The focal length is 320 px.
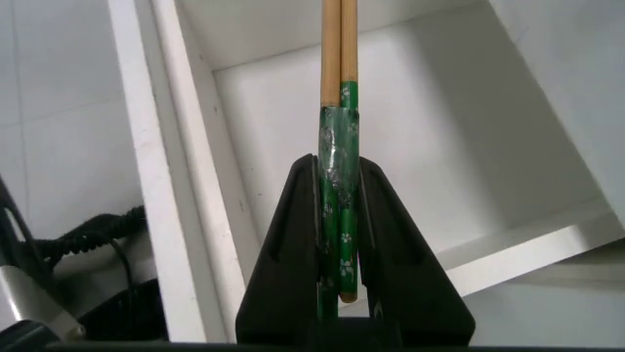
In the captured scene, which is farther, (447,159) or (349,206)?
(447,159)

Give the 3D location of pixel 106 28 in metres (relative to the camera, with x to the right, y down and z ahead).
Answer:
(-0.571, -0.407, 0.889)

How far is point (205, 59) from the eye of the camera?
0.355 meters

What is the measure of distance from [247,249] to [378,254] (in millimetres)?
186

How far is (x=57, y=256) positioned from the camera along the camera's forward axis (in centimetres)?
45.6

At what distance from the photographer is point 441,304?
0.070 metres

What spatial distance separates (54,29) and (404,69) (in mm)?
1006

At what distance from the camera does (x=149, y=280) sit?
0.475 m

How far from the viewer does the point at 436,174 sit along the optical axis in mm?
361

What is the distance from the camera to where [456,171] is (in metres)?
0.363

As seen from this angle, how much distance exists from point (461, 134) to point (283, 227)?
0.344 metres

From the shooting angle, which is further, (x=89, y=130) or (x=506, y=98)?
(x=89, y=130)

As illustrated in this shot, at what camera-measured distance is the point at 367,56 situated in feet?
1.341

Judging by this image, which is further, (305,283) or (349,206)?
(349,206)

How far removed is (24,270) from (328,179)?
0.322 meters

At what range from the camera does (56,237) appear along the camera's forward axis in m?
0.733

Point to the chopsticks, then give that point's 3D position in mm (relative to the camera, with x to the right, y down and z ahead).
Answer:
(333,59), at (8, -41, 115)

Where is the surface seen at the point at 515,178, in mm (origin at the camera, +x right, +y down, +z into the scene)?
(231, 4, 360)
